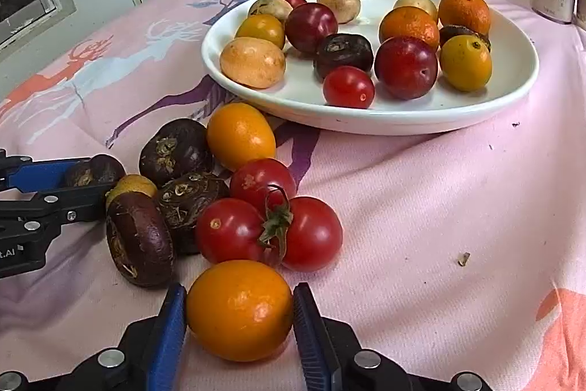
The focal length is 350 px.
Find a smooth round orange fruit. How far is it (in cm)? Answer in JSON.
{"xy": [240, 303], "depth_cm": 10.7}
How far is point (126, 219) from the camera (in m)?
0.138
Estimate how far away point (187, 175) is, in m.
0.167
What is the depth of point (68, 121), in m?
0.284
